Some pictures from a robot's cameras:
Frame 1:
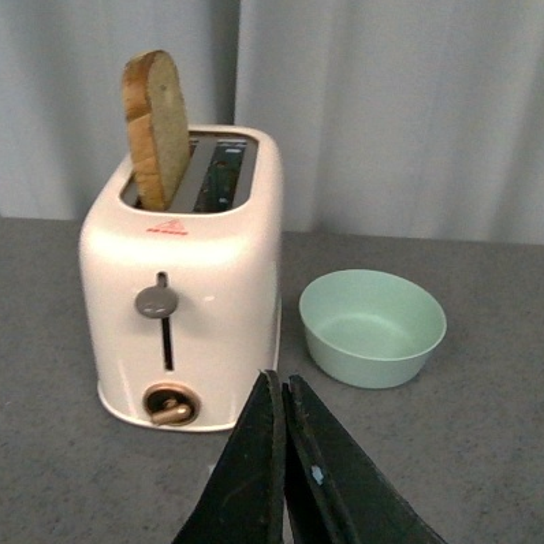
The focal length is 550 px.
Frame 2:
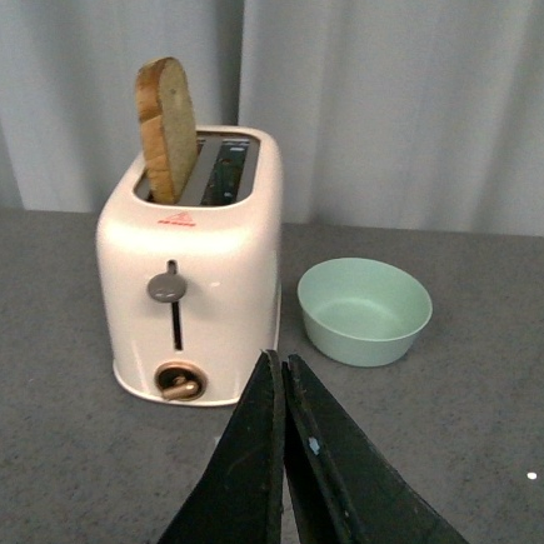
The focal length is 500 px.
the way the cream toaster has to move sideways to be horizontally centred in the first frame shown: right.
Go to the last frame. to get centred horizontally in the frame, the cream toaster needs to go right.
